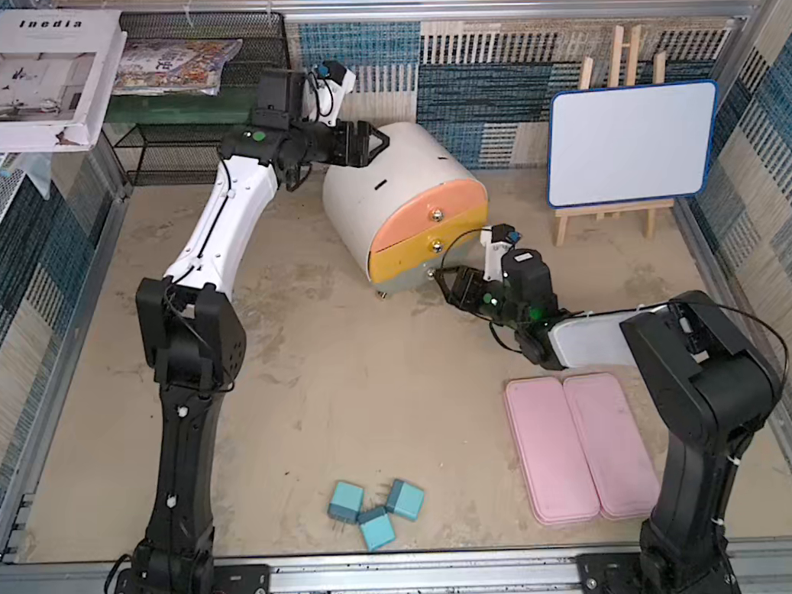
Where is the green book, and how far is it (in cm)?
(156, 109), 95.2 cm
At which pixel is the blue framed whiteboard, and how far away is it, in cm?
(646, 140), 102.4 cm
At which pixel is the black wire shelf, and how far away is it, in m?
(153, 153), 1.205 m
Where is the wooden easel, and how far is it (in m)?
(633, 33), 0.967 m
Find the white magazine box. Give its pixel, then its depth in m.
(48, 74), 0.773 m
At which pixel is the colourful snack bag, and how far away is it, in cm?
(147, 66), 85.7 cm
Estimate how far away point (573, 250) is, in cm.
110.9
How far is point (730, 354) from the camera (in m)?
0.540
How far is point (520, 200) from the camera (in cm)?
119.5
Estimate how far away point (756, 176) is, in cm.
101.4
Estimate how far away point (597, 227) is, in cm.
113.0
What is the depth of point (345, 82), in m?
0.844
